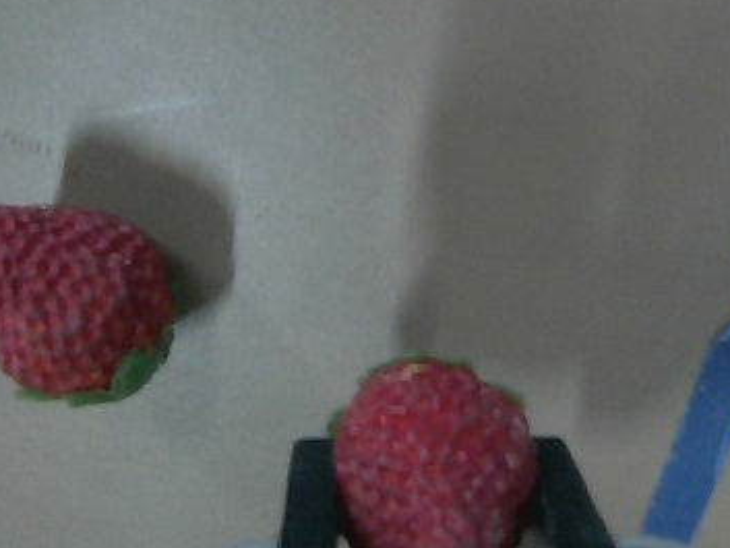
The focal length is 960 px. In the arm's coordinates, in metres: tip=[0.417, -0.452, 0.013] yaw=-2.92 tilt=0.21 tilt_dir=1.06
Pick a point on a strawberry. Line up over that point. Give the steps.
Strawberry: at (433, 441)
Where the gripper would land: (429, 499)
Error right in the image: about 0.002 m
Error up in the image: about 0.022 m
Image right, in the arm's axes = (cos(yaw), sin(yaw)) = (cos(-2.92), sin(-2.92)) = (-0.976, -0.220)
Image up, in the arm's axes = (-sin(yaw), cos(yaw)) = (0.220, -0.976)
Move = error right * image right + error up * image up = 0.002 * (-0.976, -0.220) + 0.022 * (0.220, -0.976) = (0.003, -0.022) m
New position = tip + move = (0.417, -0.452) + (0.003, -0.022) = (0.420, -0.474) m
Length of the move = sqrt(0.003^2 + (-0.022)^2) = 0.022 m
Lined up to begin with (within 0.02 m)? 0.022 >= 0.02, so no
